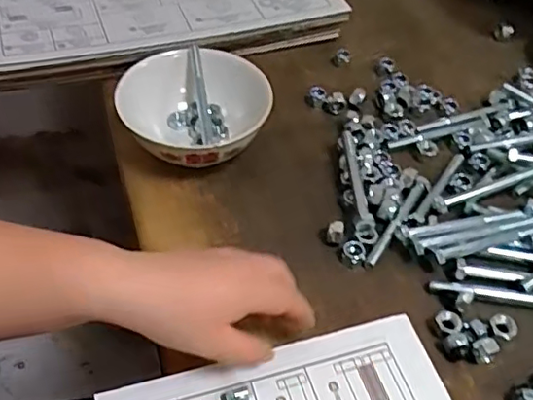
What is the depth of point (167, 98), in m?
0.489
